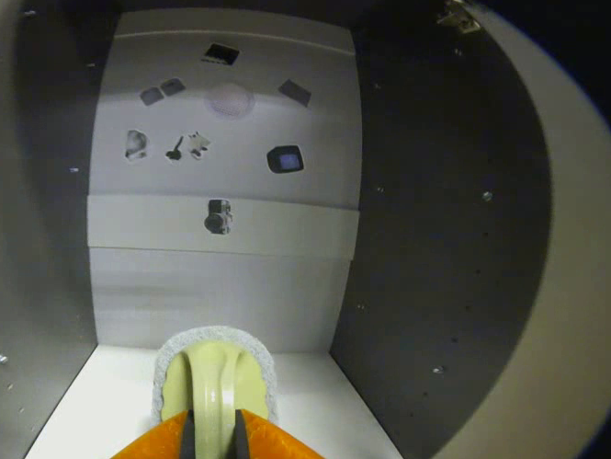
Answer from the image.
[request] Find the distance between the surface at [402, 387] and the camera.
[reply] Measured from the camera, the surface at [402, 387] is 10.2 inches away.
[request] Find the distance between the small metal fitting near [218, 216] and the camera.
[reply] Measured from the camera, the small metal fitting near [218, 216] is 14.0 inches away.
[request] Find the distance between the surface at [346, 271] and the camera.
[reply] Measured from the camera, the surface at [346, 271] is 16.4 inches away.
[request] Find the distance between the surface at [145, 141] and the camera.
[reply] Measured from the camera, the surface at [145, 141] is 12.5 inches away.
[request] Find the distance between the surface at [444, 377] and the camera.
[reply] Measured from the camera, the surface at [444, 377] is 8.4 inches away.
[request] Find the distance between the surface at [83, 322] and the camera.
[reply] Measured from the camera, the surface at [83, 322] is 10.8 inches away.
